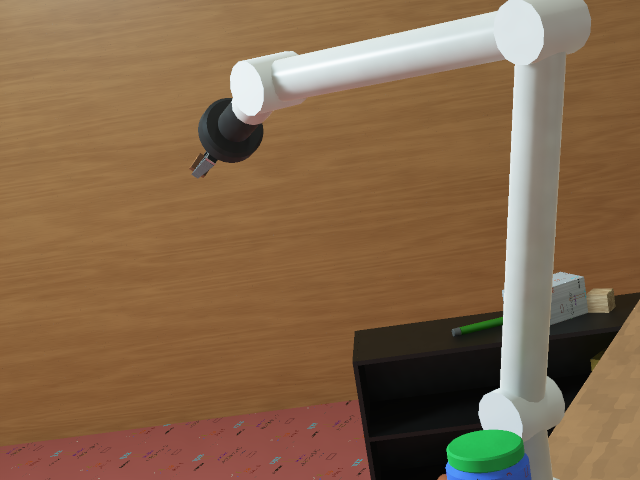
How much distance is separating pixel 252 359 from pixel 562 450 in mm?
2875

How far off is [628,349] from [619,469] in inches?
16.38

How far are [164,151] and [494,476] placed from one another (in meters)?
3.142

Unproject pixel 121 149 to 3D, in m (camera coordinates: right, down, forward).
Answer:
(-0.642, -0.292, 4.247)

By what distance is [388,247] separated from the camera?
427.8cm

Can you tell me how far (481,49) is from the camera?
123.6cm

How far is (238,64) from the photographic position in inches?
56.67

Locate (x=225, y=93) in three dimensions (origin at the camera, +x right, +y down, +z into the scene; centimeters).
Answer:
(-30.1, -46.7, 419.0)

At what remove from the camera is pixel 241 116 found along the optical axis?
1.503 metres

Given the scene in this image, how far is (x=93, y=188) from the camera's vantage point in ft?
14.044

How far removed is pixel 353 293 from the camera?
14.166ft

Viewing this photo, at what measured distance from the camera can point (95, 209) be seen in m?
4.296

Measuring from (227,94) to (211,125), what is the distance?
264.6cm

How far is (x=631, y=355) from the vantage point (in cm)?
184.7

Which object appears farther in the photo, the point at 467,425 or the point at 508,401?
the point at 467,425

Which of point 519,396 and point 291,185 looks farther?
point 291,185

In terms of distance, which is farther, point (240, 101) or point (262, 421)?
point (262, 421)

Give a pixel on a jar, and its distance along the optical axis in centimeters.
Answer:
(487, 457), 121.1 centimeters
